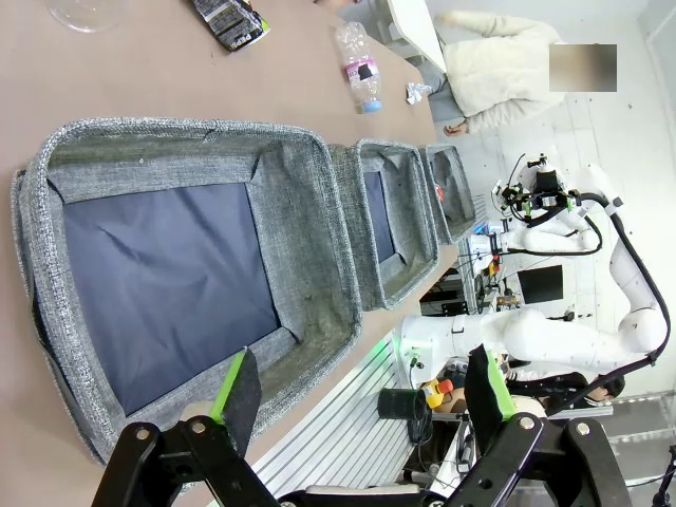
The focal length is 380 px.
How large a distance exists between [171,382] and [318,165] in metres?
0.247

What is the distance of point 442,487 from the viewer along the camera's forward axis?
0.953 metres

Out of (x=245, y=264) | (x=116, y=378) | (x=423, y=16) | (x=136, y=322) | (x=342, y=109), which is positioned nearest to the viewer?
(x=116, y=378)

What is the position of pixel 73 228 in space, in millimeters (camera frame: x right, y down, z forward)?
(-188, -22, 223)

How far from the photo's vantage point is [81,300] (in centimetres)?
22.5

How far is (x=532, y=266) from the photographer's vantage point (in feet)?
8.781

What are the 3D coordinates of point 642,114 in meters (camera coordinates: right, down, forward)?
(2.719, -1.305, 2.502)

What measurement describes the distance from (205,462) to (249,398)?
41mm

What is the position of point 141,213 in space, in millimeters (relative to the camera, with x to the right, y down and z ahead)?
(-159, -36, 275)

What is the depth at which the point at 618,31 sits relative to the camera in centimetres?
235.6

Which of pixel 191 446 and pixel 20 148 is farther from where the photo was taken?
pixel 20 148

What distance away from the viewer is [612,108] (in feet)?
8.671

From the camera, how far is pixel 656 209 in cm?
265.1

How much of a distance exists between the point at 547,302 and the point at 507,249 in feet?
4.352

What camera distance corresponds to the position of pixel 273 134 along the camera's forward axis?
1.032ft

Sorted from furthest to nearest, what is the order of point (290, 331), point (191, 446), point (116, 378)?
point (290, 331)
point (116, 378)
point (191, 446)

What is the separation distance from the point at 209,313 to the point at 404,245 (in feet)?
1.498

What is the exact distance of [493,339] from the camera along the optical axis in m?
0.923

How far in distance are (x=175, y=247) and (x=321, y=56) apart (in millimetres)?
426

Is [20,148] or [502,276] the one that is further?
[502,276]

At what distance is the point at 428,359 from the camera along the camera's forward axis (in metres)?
1.010

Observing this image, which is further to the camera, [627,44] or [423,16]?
[627,44]

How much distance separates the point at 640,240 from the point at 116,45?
12.833 feet
